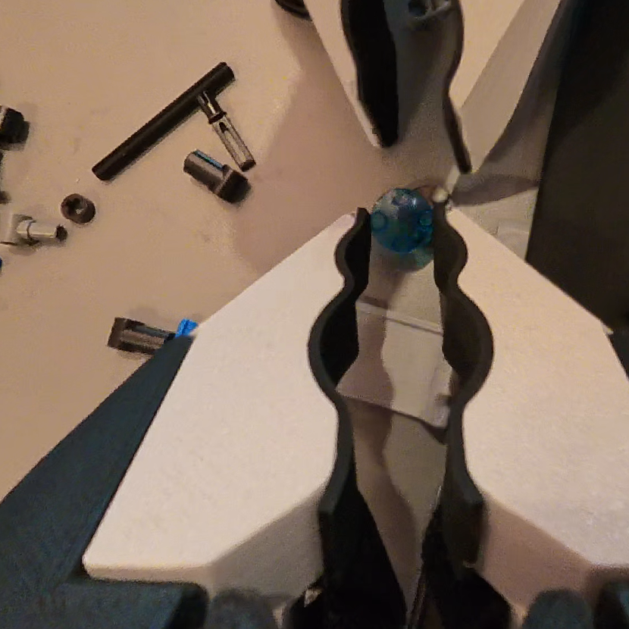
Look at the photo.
what is distance of the black axle @ (161, 132) to the camera
=> about 17.3 cm
what is distance of the spot at pixel (169, 298) to the camera
=> about 17.2 cm
the spot at pixel (64, 245) further from lens than the spot at pixel (455, 70)
=> yes
